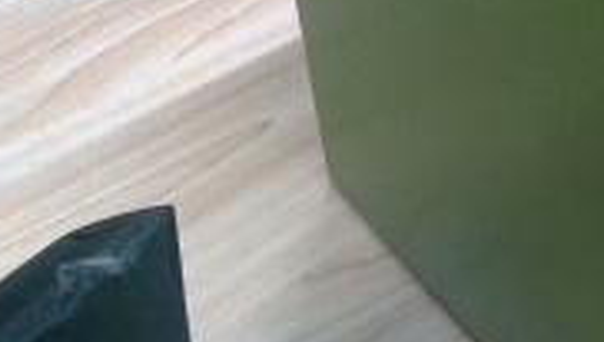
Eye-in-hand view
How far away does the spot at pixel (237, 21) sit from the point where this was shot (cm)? 27.9 centimeters.
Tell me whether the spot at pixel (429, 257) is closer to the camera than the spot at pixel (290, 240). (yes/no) Yes.
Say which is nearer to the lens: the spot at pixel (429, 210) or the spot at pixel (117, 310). The spot at pixel (117, 310).
